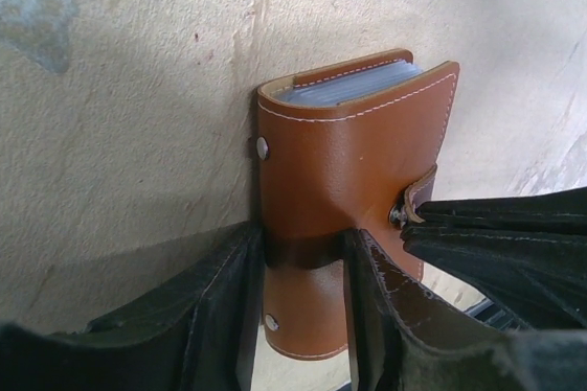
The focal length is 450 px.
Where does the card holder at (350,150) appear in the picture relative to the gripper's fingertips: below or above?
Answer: The card holder at (350,150) appears above the gripper's fingertips in the picture.
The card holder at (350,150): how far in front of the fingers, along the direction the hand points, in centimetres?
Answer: 0.8 centimetres from the fingertips.
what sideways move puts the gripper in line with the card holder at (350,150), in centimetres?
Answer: 1.4 centimetres to the right or so.
